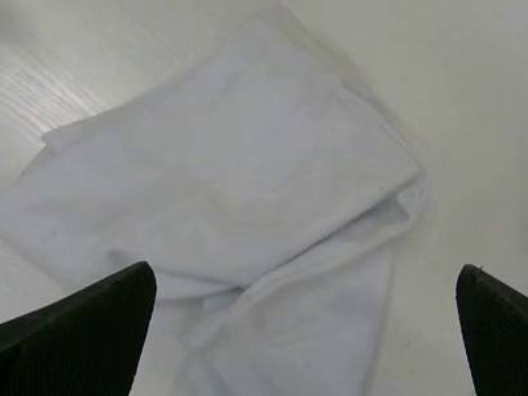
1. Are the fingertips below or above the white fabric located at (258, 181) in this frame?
The fingertips appear below the white fabric located at (258, 181) in the frame.
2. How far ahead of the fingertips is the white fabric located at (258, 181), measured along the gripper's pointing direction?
About 0.164 m along the axis.
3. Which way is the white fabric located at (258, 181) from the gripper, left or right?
That's left.
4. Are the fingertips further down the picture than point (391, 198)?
Yes.
